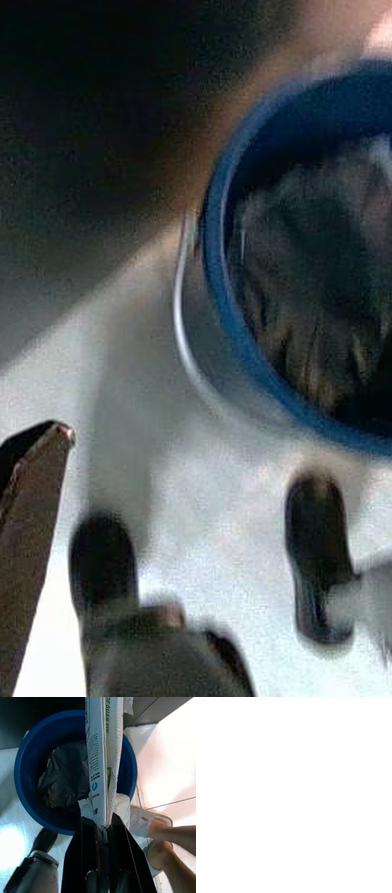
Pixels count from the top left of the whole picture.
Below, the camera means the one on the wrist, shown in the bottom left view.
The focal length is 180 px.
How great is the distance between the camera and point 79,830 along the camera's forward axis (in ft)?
0.27

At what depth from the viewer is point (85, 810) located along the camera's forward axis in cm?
9.7

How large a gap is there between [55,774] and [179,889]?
510 millimetres

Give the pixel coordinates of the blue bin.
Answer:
[31, 762]

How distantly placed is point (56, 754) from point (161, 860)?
1.711 feet

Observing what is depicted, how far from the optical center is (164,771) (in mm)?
793

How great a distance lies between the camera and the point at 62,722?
1.448ft

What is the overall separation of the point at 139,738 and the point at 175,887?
0.56 meters

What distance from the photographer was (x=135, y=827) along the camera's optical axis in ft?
2.38

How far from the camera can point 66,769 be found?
539mm

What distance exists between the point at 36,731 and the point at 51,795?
0.700 ft

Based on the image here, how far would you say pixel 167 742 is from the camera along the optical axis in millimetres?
801

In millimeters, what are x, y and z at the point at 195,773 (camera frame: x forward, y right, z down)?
(827, 429, -97)

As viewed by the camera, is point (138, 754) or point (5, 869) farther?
point (138, 754)

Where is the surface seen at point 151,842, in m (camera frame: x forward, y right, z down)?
(0.767, 0.220, 0.196)

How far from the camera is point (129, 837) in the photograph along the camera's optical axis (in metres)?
0.08

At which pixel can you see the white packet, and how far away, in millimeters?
(104, 754), 96 millimeters

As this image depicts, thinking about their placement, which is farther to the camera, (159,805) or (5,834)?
(159,805)

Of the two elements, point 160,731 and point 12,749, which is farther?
point 160,731
